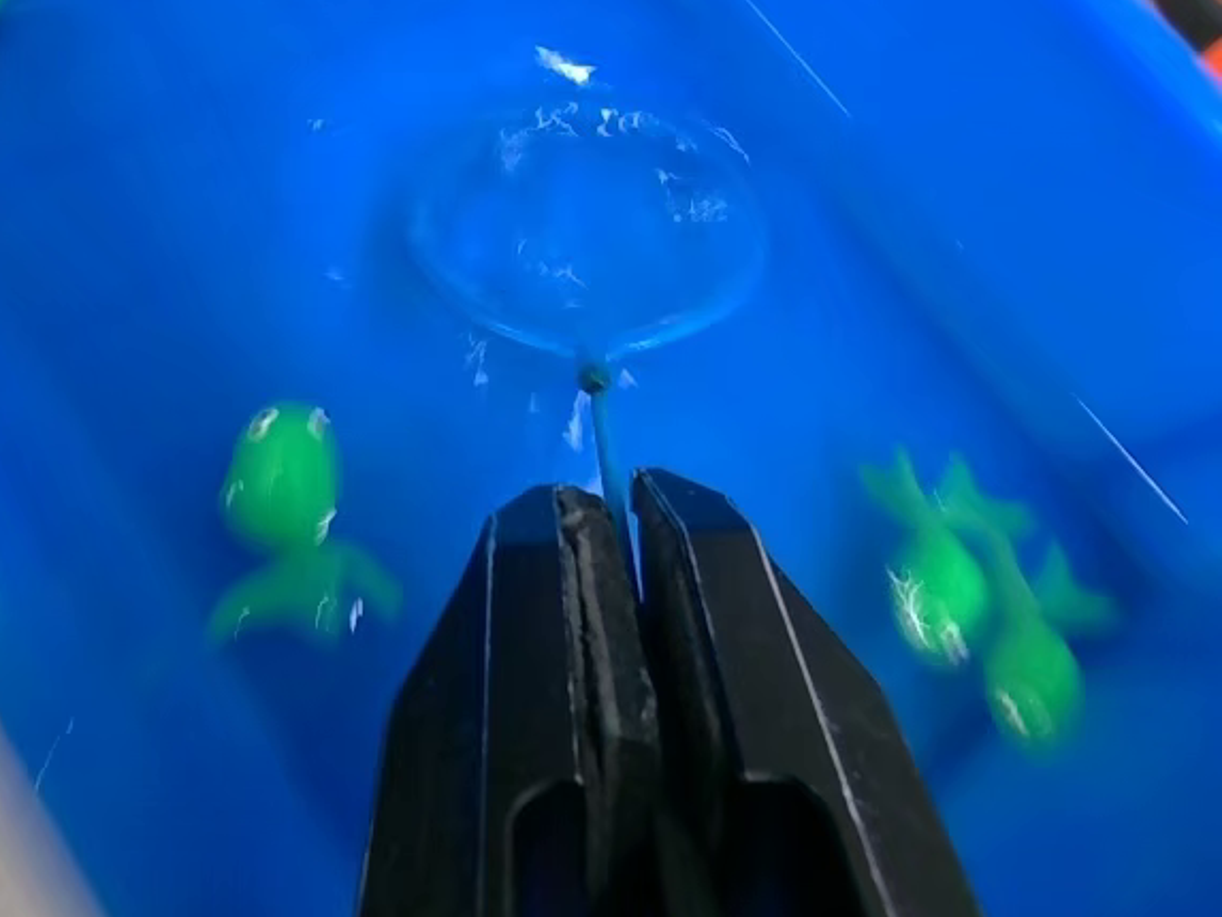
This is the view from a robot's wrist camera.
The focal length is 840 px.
Input: What does the green fish at (280, 485) measure lengthwise? Measure in centimetres. Return JSON.
Output: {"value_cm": 2.4}
Input: I'm curious how wide the green fish at (280, 485) is. Measure in centimetres. Return JSON.
Output: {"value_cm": 1.7}
Input: I'd like the distance from the camera to the green fish at (280, 485). Measure in centimetres. Return JSON.
Output: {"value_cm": 12.5}
